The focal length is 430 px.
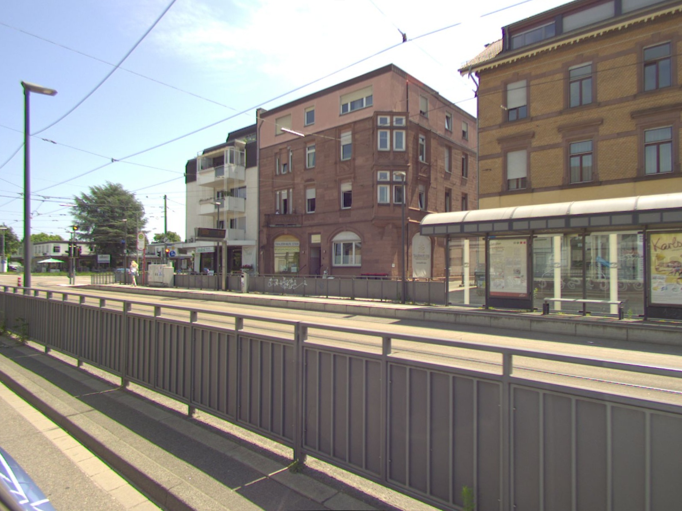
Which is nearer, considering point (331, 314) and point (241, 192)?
point (331, 314)

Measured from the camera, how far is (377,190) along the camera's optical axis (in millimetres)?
27660

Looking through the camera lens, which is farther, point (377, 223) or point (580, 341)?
point (377, 223)

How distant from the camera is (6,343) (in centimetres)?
773

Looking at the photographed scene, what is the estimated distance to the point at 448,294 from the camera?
14313 millimetres

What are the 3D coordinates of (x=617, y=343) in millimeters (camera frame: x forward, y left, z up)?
(9228, -6002, -1847)

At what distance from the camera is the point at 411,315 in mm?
12656

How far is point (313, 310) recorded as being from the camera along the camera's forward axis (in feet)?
50.3

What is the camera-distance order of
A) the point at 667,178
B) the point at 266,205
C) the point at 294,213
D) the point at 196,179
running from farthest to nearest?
the point at 196,179 → the point at 266,205 → the point at 294,213 → the point at 667,178

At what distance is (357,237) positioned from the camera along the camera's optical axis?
1158 inches

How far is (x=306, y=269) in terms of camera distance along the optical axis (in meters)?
32.7

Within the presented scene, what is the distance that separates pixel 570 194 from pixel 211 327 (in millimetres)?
17939

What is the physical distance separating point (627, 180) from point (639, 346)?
532 inches

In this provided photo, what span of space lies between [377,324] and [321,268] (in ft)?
63.4

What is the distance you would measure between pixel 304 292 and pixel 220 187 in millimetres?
24917

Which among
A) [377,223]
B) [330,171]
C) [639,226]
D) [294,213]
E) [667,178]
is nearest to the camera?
[639,226]

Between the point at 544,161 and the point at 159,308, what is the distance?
64.1ft

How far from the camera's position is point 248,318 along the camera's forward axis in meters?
14.1

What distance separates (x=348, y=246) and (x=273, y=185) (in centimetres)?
813

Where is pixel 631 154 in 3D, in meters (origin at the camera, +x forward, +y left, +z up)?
(19.16, -13.10, 4.44)

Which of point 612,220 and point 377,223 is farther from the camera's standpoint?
point 377,223

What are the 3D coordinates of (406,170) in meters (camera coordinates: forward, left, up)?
(27.74, -4.25, 5.36)

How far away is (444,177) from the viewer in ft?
109
